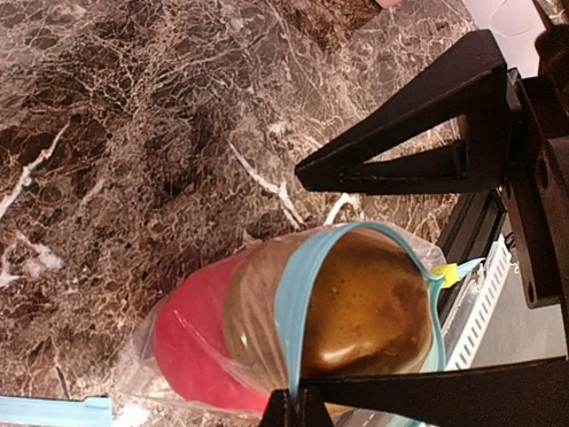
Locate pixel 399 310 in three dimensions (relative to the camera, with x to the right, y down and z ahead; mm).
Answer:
(37, 31, 120)

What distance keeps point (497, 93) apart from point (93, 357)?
203mm

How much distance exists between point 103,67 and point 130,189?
0.072m

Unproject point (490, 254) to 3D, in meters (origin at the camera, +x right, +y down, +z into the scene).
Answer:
(0.227, 0.047, 0.394)

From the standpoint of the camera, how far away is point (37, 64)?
0.172 m

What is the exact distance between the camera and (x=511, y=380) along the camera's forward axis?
0.207ft

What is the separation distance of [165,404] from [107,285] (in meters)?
0.071

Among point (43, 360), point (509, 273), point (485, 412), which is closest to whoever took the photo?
point (485, 412)

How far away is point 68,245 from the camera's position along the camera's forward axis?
0.570 ft

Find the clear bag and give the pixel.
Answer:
(142, 367)

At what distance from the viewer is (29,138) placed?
16.8cm

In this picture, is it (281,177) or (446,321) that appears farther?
(446,321)

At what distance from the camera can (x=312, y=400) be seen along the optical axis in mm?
84

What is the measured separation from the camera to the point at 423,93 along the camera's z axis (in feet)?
0.350

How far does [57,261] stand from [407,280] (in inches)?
6.20

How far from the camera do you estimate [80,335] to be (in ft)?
0.558

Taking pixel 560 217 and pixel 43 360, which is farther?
pixel 43 360

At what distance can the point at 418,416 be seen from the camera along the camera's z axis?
0.077 meters
